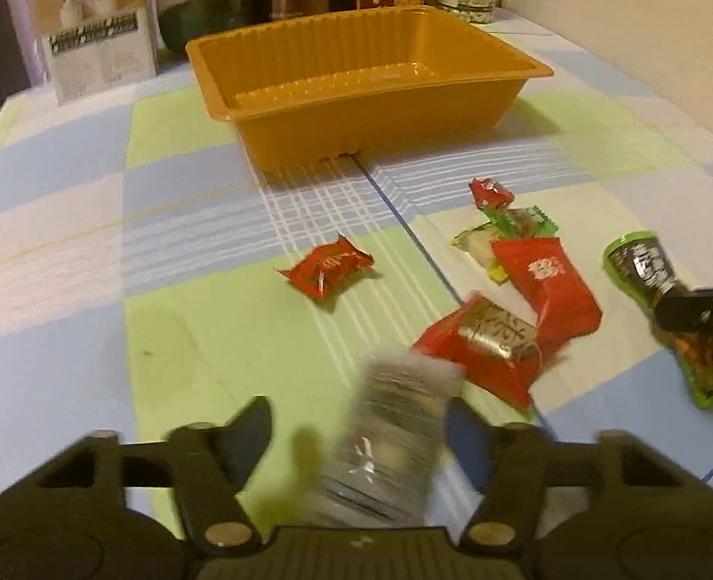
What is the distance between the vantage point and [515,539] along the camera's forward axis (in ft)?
0.190

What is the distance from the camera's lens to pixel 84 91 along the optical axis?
1.413 feet

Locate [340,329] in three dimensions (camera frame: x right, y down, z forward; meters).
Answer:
(-0.008, 0.020, 0.226)

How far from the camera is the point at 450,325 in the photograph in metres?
0.198

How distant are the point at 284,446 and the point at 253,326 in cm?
6.8

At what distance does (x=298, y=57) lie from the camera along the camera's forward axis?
16.27 inches

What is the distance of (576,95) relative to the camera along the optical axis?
1.420 feet

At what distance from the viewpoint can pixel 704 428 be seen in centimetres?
17.7

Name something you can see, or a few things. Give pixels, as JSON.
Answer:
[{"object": "blurred clear-wrapped snack", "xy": [390, 433]}]

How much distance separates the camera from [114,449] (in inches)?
3.18

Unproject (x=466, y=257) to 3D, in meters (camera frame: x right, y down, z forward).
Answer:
(0.065, -0.019, 0.260)

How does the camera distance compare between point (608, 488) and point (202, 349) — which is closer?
point (608, 488)

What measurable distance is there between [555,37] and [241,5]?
479 mm

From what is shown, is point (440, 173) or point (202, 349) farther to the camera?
point (440, 173)

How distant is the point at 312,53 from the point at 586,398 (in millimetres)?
401

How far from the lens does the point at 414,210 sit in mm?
289

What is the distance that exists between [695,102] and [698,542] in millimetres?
613
